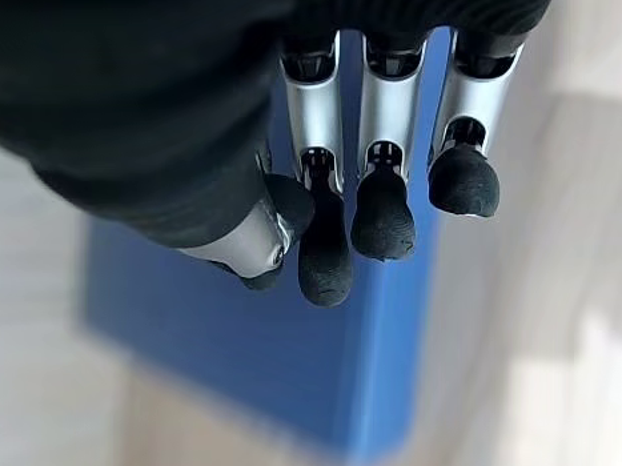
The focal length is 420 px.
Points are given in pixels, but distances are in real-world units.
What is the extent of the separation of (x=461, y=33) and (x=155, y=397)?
0.306 m

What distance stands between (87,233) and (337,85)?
0.211 meters

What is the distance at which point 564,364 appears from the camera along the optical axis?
154 millimetres

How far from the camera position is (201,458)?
0.273 metres

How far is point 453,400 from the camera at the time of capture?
176 millimetres

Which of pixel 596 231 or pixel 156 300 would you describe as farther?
pixel 156 300

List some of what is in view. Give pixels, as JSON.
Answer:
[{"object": "blue folder", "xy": [200, 316]}]

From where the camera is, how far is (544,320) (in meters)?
0.159

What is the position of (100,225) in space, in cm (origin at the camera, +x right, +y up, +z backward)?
(-13.2, 0.5, -25.9)

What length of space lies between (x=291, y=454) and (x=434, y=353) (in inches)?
4.09

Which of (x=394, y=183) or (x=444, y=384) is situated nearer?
(x=394, y=183)

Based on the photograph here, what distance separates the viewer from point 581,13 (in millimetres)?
166

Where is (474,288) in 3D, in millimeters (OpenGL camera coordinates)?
(68, -23, -176)

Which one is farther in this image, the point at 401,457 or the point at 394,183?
the point at 401,457

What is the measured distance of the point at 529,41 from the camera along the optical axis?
6.92 inches

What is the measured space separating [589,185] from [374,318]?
0.302 feet

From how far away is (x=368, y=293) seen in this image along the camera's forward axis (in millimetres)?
158

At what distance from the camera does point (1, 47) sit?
0.128 feet
